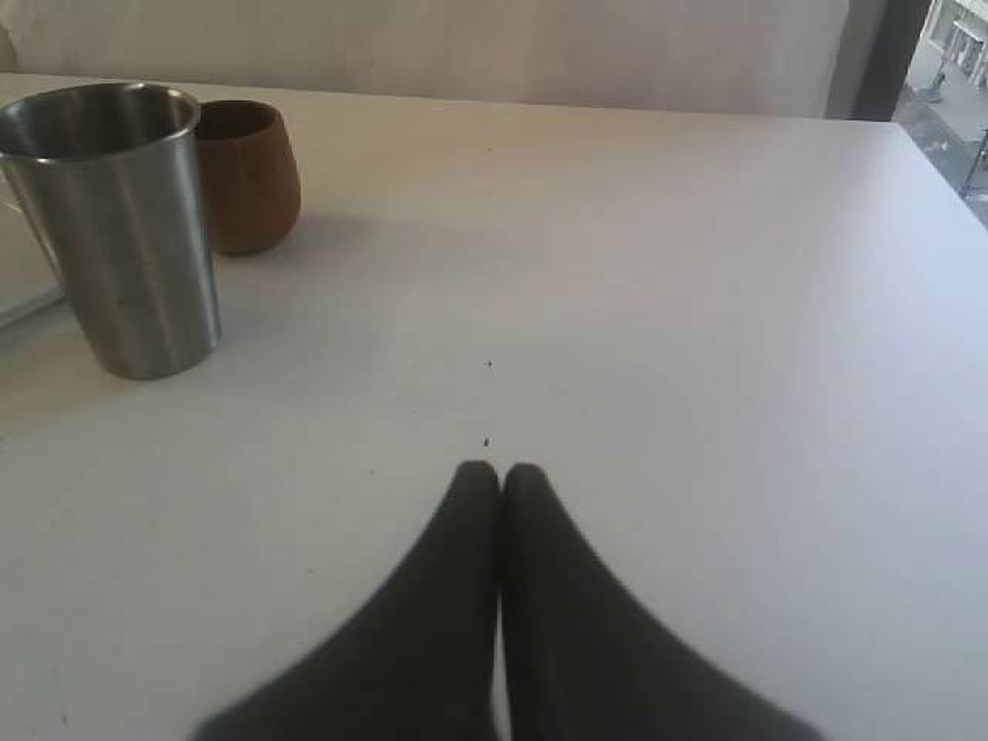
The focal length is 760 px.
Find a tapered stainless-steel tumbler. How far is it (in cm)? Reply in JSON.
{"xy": [98, 158], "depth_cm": 29.1}
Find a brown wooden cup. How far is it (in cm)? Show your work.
Position in the image: (252, 189)
Edge pixels: (240, 101), (259, 250)
Size in the image = sqrt((259 - 240)^2 + (250 - 101)^2) = 150 px
Physical size: about 9.1 cm
Depth = focal length * physical size / size in the image = 760 * 9.1 / 150 = 46.1 cm
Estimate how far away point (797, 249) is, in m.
0.487
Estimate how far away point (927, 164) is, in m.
0.601
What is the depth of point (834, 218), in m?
0.522
